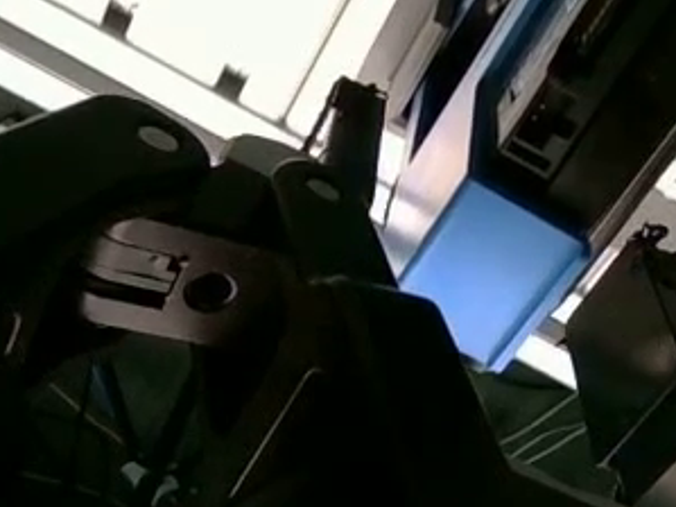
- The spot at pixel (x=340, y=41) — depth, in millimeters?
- Approx. 280 millimeters.
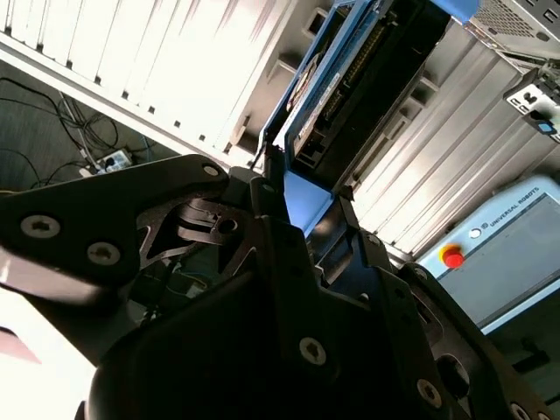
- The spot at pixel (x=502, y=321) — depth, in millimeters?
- Approx. 625 millimeters.
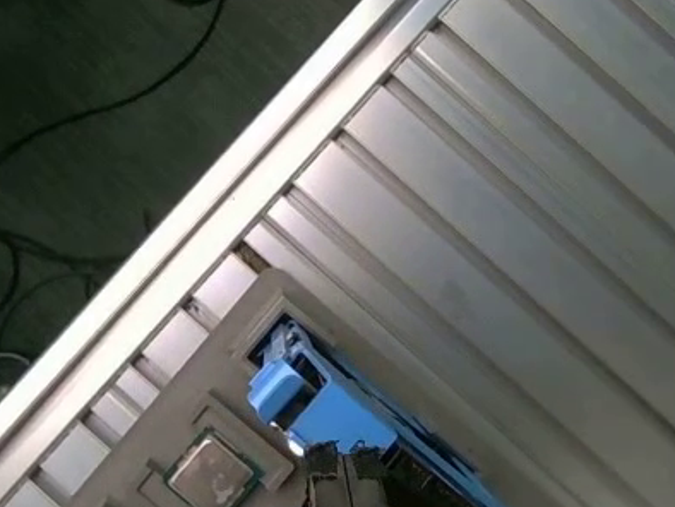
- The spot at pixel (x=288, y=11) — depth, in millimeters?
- Approx. 1183 millimeters.
